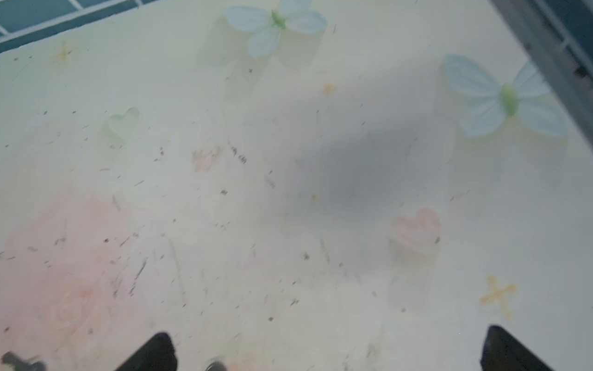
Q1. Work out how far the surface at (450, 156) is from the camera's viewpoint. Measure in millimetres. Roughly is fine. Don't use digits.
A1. Two hundred fifty-two millimetres.

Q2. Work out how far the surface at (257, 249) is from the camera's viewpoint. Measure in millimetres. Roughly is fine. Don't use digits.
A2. Two hundred sixty millimetres.

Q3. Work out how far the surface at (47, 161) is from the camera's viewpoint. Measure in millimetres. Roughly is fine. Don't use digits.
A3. Three hundred thirty-three millimetres.

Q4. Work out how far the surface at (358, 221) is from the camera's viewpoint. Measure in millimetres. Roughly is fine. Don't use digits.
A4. Two hundred fifty-one millimetres.

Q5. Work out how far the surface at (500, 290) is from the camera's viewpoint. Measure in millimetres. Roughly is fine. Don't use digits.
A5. Two hundred fifteen millimetres.

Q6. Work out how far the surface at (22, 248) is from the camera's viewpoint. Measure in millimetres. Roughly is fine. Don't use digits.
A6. Three hundred five millimetres.

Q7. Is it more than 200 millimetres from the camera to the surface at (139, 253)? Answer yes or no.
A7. Yes.

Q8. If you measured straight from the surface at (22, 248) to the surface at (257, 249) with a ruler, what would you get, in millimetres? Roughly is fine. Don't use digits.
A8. Two hundred seventeen millimetres.

